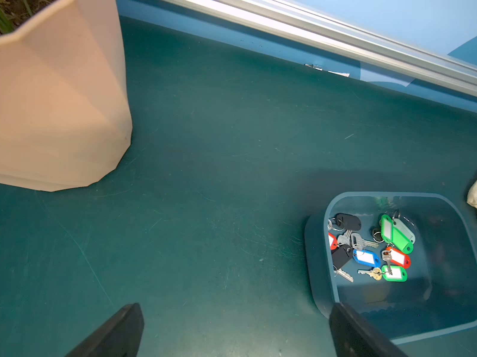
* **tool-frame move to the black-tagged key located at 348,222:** Right: 17 cm, down: 10 cm, forward: 19 cm
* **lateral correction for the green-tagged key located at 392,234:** Right
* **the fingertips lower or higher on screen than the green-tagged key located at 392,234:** Lower
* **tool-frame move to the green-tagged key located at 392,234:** Right: 24 cm, down: 12 cm, forward: 19 cm
